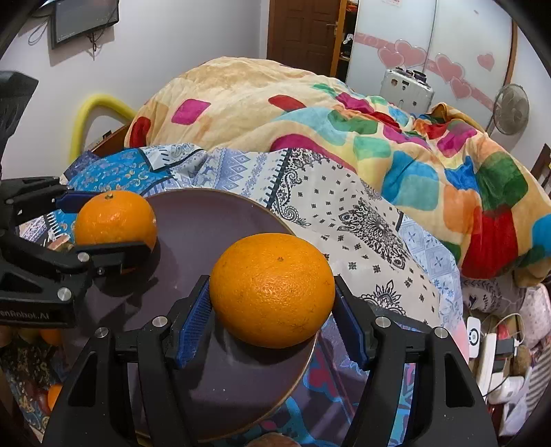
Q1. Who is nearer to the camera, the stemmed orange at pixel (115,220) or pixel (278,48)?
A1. the stemmed orange at pixel (115,220)

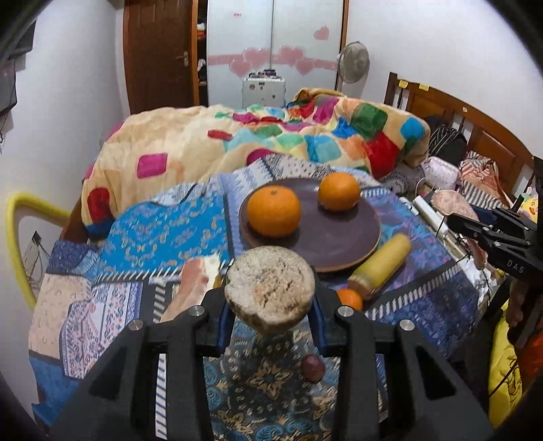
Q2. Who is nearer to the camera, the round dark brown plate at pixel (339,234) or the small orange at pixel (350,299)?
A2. the small orange

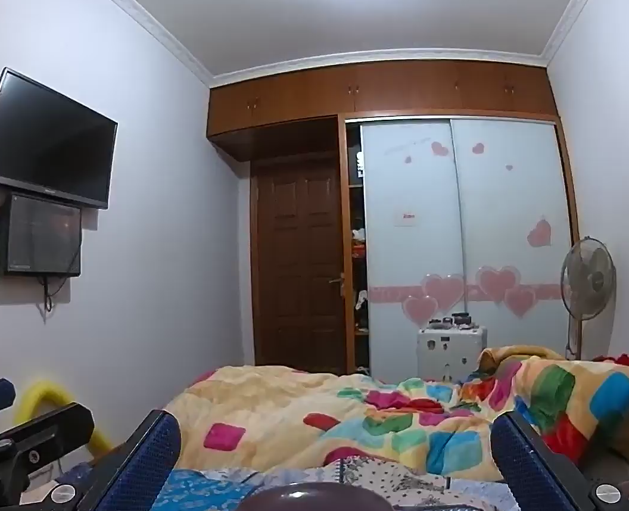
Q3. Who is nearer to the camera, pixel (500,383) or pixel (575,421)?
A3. pixel (575,421)

